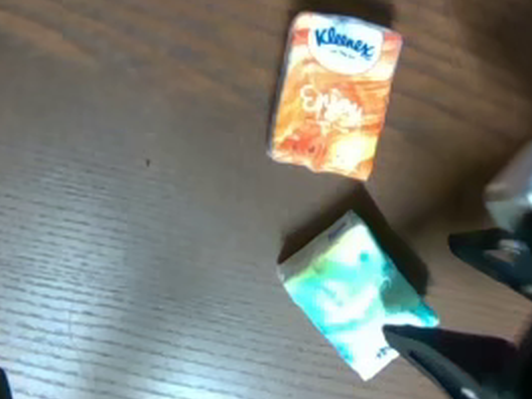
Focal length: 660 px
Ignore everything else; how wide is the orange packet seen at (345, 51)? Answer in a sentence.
Width-wise, the orange packet seen at (345, 51) comes in at 0.051 meters.
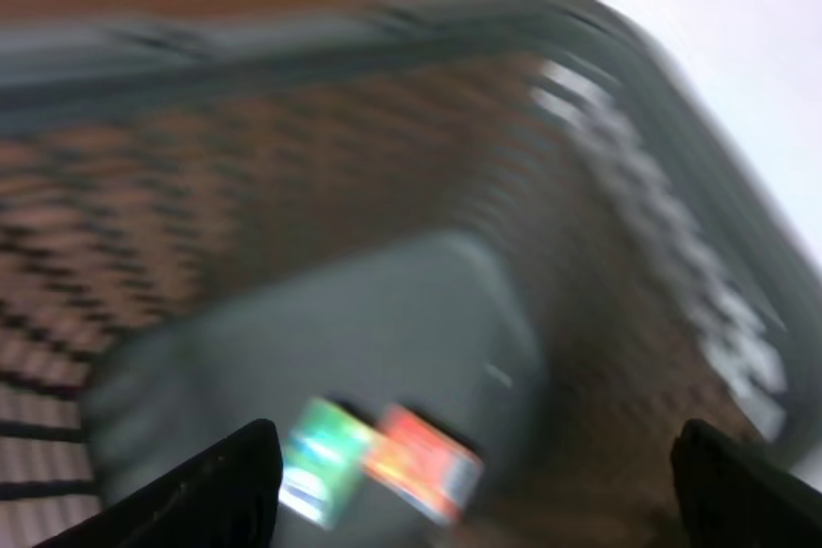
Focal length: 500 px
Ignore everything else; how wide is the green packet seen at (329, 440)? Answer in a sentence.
Width-wise, the green packet seen at (329, 440) comes in at 0.062 meters.
